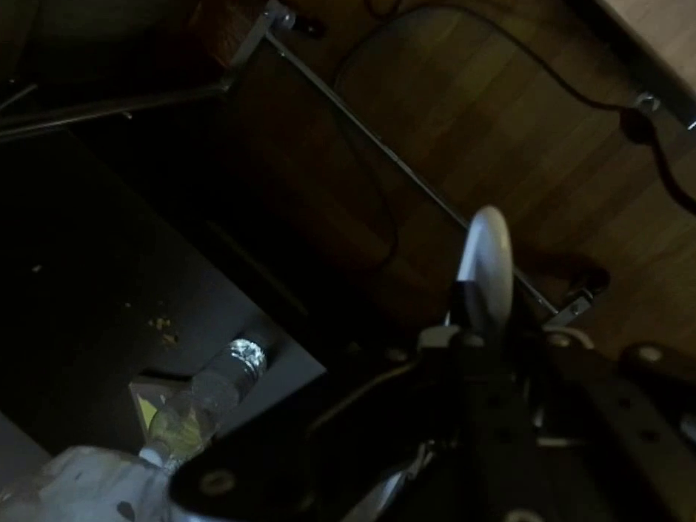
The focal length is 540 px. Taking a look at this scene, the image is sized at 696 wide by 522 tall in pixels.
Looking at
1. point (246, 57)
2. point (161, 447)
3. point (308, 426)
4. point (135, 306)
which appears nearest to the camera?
point (308, 426)

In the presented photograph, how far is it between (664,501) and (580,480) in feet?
0.053

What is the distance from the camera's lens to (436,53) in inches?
34.67

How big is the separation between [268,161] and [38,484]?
29.00 inches

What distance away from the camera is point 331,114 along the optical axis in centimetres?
98.0

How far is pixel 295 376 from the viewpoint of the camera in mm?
742

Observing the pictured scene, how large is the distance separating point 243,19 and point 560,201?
2.077ft

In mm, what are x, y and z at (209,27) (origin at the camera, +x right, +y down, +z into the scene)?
(-245, -419, 993)

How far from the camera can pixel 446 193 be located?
966mm

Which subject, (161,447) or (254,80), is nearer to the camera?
(161,447)

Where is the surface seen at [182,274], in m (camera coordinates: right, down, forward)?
(-0.221, 0.018, 0.746)

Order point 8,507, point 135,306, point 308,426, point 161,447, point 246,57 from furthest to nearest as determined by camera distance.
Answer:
point 246,57, point 135,306, point 161,447, point 8,507, point 308,426

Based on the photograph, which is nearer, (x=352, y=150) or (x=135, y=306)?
(x=135, y=306)

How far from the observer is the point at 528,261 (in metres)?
0.963

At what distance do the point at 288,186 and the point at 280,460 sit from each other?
99.9 centimetres

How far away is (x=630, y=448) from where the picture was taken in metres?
0.079

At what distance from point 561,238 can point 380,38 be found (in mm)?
459

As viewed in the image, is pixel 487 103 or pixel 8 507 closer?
pixel 8 507

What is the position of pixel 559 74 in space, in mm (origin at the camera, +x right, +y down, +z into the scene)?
(331, -293, 831)

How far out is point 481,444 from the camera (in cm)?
8.1

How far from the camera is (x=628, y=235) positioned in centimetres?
88.6

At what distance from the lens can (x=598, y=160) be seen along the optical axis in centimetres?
85.8

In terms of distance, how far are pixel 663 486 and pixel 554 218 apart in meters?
0.909
